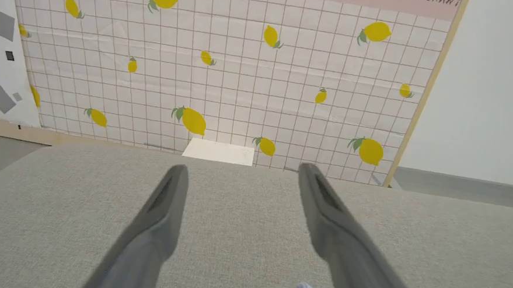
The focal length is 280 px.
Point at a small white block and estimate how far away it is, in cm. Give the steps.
Pixel: (203, 149)
Edges: (187, 146), (253, 157)
Size in the image = √((253 − 187)² + (157 − 146)²) = 67 px
Real size ≈ 21.6 cm
Distance from the camera = focal length × real size / size in the image = 280 × 21.6 / 67 = 90.3 cm
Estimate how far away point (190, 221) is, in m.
0.313
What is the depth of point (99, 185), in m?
0.357
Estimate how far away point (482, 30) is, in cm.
86.0
